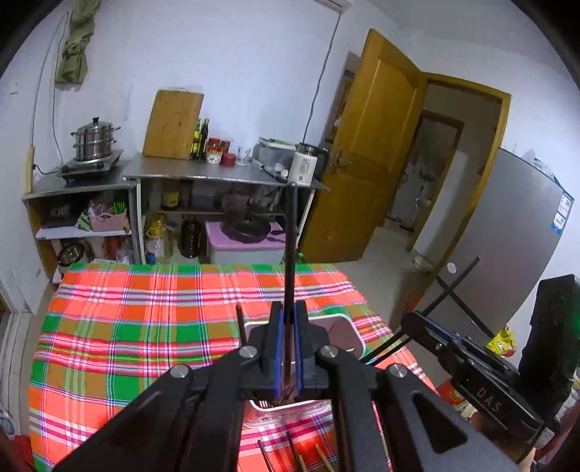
Question: Is it the case that point column 252, row 195 is closer to the camera than the plaid tablecloth at column 120, row 327? Yes or no?
Answer: No

Question: Estimate the camera's range to point column 357, row 371.
Answer: 0.065 metres

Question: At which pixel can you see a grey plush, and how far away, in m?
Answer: Not in view

